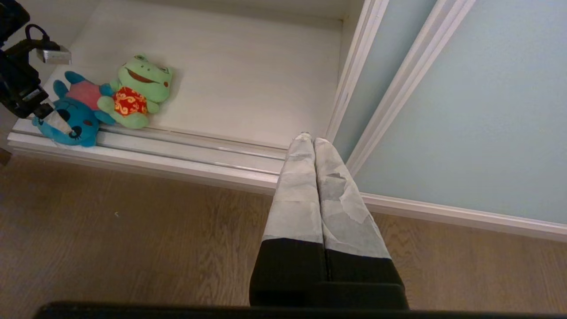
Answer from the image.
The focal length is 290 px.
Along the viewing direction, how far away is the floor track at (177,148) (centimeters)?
Maybe 74.3 centimeters.
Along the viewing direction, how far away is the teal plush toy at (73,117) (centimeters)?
Maybe 66.8 centimeters.
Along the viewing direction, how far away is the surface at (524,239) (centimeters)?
Maybe 79.3 centimeters.
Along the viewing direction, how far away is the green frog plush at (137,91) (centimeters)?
Maybe 70.9 centimeters.
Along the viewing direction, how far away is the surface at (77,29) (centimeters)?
Maybe 84.8 centimeters.
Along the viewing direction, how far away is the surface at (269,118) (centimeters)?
Maybe 78.5 centimeters.
